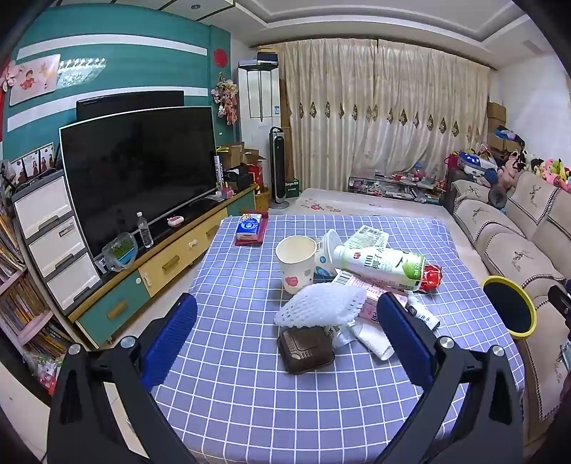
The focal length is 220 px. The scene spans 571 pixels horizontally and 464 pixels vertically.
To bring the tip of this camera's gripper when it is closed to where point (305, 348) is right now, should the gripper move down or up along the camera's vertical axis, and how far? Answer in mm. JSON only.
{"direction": "down", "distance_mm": 106}

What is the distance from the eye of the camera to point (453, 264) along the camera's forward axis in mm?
407

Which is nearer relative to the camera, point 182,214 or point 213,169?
point 182,214

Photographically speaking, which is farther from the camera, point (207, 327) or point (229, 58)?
point (229, 58)

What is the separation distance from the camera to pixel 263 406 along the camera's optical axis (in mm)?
201

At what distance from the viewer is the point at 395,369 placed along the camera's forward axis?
22.7 cm

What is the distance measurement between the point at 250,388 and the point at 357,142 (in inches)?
115.09

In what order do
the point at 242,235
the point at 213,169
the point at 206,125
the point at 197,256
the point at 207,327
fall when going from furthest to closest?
the point at 213,169 → the point at 206,125 → the point at 197,256 → the point at 242,235 → the point at 207,327

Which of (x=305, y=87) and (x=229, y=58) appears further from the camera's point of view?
(x=305, y=87)

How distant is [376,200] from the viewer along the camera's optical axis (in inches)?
89.25

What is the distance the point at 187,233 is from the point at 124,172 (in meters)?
0.633

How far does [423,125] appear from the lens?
210.8 cm

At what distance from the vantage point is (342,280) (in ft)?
1.063

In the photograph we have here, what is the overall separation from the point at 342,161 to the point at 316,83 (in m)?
1.126

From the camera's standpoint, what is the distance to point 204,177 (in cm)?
186.3

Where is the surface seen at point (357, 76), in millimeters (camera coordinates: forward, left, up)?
(2116, -920, 1991)

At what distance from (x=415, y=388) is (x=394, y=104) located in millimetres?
2939

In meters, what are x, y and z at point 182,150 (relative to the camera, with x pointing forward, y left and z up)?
(1.567, 0.826, 0.700)

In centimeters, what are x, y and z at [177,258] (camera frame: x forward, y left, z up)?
(138.2, 72.8, -15.5)

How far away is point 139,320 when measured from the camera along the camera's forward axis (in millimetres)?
1099

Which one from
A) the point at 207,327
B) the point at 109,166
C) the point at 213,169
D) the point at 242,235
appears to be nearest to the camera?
the point at 207,327

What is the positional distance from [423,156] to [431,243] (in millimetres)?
2558

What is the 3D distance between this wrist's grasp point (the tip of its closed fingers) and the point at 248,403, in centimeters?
18.6

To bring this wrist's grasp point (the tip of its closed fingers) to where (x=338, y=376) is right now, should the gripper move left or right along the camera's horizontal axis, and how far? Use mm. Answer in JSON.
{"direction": "right", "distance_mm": 70}

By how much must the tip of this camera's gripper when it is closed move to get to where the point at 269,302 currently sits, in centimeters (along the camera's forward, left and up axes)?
(22.9, 2.3, -7.8)

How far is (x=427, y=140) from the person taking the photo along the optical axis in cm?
218.0

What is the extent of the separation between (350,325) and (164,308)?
52.37 inches
